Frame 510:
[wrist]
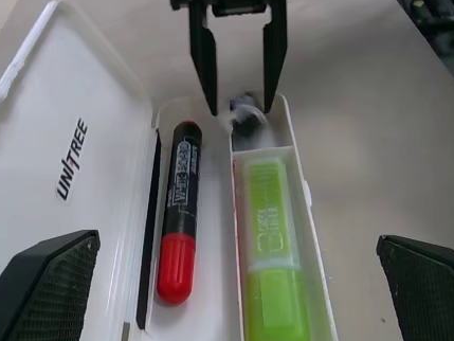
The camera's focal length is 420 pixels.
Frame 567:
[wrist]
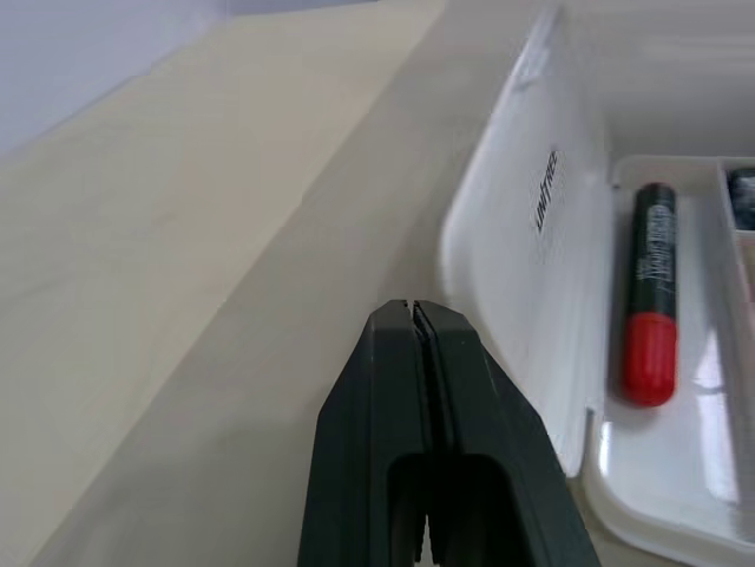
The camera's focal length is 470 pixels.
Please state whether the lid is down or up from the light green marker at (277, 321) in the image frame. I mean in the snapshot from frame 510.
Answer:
up
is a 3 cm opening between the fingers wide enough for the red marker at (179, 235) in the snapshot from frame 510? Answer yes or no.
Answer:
Yes.
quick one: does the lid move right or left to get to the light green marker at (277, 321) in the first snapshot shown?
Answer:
right
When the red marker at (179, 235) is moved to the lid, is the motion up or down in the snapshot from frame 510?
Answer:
up
